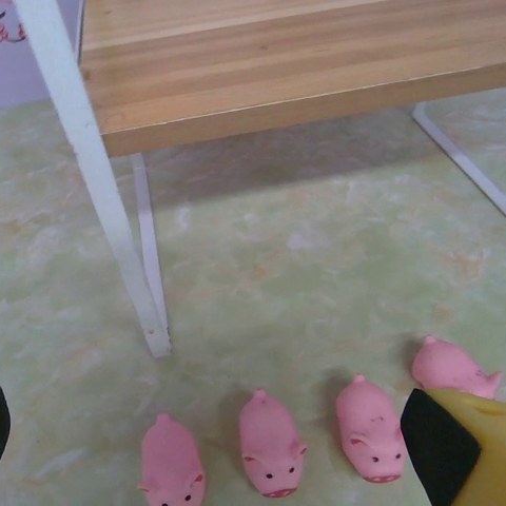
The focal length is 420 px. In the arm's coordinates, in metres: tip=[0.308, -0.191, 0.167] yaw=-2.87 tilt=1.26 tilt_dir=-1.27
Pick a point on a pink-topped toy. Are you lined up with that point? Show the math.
Pink-topped toy: at (174, 477)
Spot straight below the gripper: below the picture
Offset right in the picture ≈ -0.024 m
Offset up in the picture ≈ 0.013 m
Picture right, in the arm's axes = (cos(yaw), sin(yaw)) = (cos(-2.87), sin(-2.87)) = (-0.963, -0.268)
Picture up, in the arm's axes = (-sin(yaw), cos(yaw)) = (0.268, -0.963)
Move = offset right × picture right + offset up × picture up = -0.024 × (-0.963, -0.268) + 0.013 × (0.268, -0.963) = (0.027, -0.006) m
New position = tip + move = (0.308, -0.191) + (0.027, -0.006) = (0.335, -0.197) m
Distance to move = √(0.027² + (-0.006)²) = 0.028 m
Lined up (within 0.02 m)? 0.028 ≥ 0.02, so no
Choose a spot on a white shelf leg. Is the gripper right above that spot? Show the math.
White shelf leg: at (57, 76)
Spot straight below the gripper: below the picture
Offset right in the picture ≈ -0.046 m
Offset up in the picture ≈ 0.087 m
Picture right, in the arm's axes = (cos(yaw), sin(yaw)) = (cos(-2.87), sin(-2.87)) = (-0.963, -0.268)
Picture up, in the arm's axes = (-sin(yaw), cos(yaw)) = (0.268, -0.963)
Move = offset right × picture right + offset up × picture up = -0.046 × (-0.963, -0.268) + 0.087 × (0.268, -0.963) = (0.068, -0.071) m
New position = tip + move = (0.308, -0.191) + (0.068, -0.071) = (0.376, -0.262) m
Distance to move = √(0.068² + (-0.071)²) = 0.098 m
Lined up (within 0.02 m)? 0.098 ≥ 0.02, so no
